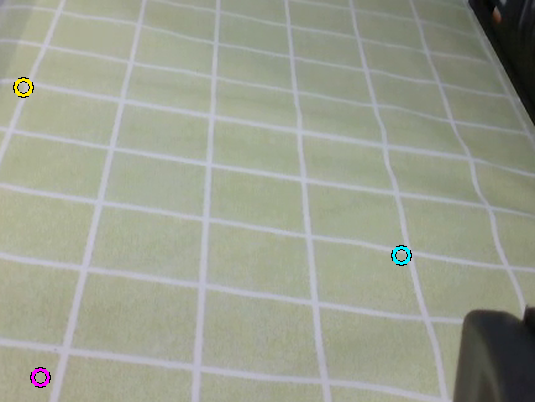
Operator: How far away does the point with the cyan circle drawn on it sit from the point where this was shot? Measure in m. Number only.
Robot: 0.356
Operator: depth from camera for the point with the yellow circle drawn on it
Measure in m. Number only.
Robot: 0.385
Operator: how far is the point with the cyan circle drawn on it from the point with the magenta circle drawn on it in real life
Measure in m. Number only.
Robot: 0.174
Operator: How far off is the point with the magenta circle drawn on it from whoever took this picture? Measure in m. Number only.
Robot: 0.262
